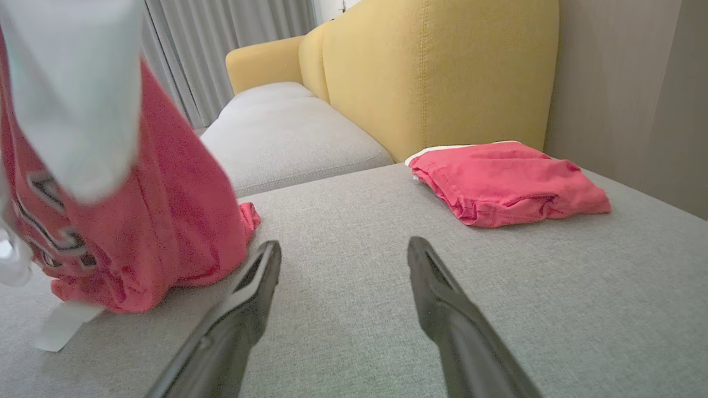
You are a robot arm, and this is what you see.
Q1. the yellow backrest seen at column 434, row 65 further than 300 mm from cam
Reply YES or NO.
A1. YES

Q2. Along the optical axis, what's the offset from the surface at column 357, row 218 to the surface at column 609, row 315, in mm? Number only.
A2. -140

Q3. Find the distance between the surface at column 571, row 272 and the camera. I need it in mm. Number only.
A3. 242

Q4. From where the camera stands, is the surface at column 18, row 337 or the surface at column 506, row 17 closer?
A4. surface at column 18, row 337

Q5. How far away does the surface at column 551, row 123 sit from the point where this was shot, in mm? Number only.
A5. 693

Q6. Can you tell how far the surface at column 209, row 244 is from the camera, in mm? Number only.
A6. 254

